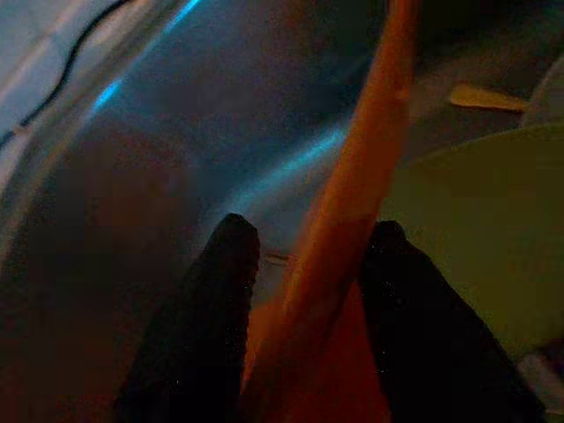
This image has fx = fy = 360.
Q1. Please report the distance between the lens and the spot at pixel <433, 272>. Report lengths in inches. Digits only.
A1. 3

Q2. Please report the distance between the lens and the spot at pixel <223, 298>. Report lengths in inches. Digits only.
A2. 3

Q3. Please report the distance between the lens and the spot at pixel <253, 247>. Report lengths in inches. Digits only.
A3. 3

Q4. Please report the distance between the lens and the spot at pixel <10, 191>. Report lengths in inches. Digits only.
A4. 9

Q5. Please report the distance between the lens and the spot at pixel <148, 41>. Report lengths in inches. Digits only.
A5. 9

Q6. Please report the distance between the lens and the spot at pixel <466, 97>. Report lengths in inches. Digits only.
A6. 10

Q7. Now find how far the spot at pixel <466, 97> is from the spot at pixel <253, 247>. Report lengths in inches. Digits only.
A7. 10

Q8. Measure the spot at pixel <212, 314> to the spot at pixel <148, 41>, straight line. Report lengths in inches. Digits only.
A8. 9

